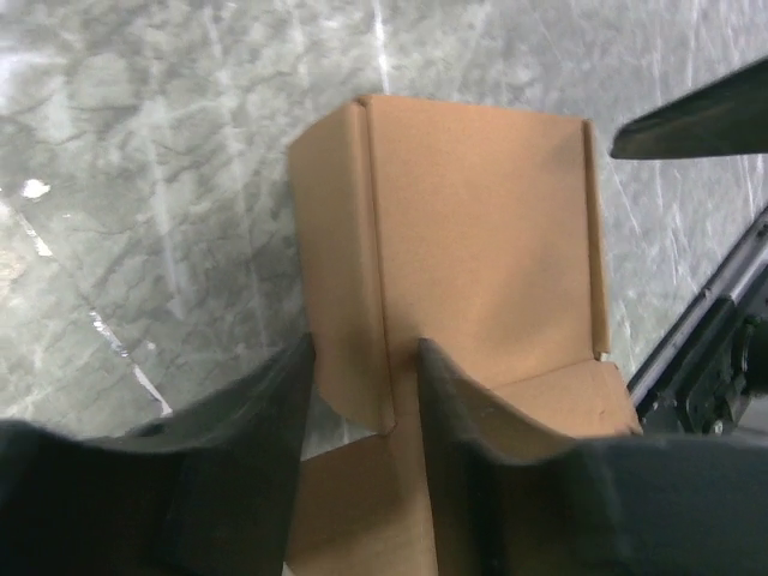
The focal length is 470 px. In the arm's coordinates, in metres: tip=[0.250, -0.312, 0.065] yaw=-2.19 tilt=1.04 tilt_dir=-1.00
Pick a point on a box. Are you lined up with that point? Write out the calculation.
Box: pixel (449, 216)
Where the gripper would land if lowered vertically: (363, 346)
Offset right in the picture ~ 0.024 m
Offset up in the picture ~ 0.043 m
Picture right, in the arm's axes = (cos(yaw), sin(yaw)) = (cos(-2.19), sin(-2.19)) = (-0.580, -0.814)
Picture up, in the arm's axes = (-sin(yaw), cos(yaw)) = (0.814, -0.580)
Move = offset right * picture right + offset up * picture up = 0.024 * (-0.580, -0.814) + 0.043 * (0.814, -0.580) = (0.021, -0.044) m
Target = tip + move = (0.250, -0.312) + (0.021, -0.044) = (0.271, -0.356) m
Distance to move = sqrt(0.021**2 + (-0.044)**2) = 0.049 m
Lined up (within 0.02 m)? 0.049 >= 0.02, so no
